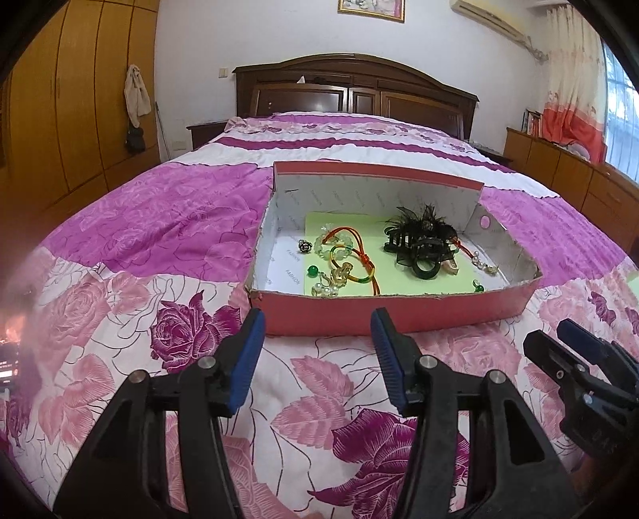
Which is at less depth: the red box at pixel (399, 313) or the spot at (182, 243)? Return JSON.

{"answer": "red box at pixel (399, 313)"}

how far apart the red box at pixel (399, 313) and the spot at (435, 284)
Report lengths in centimeters. Return JSON.

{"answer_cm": 9.2}

Of the spot at (360, 134) and the spot at (466, 241), which has the smaller depth? Return JSON.

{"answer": "spot at (466, 241)"}

What's the camera's distance to the spot at (479, 334)? Report lengths in centimeters. Return JSON.

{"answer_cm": 17.2}

how far the spot at (466, 241) from the spot at (289, 211)
Report lengths in centimeters. Return JSON.

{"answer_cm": 24.4}

Who's farther from the camera here, the spot at (235, 386) or the spot at (289, 211)? Return JSON.

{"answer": "spot at (289, 211)"}

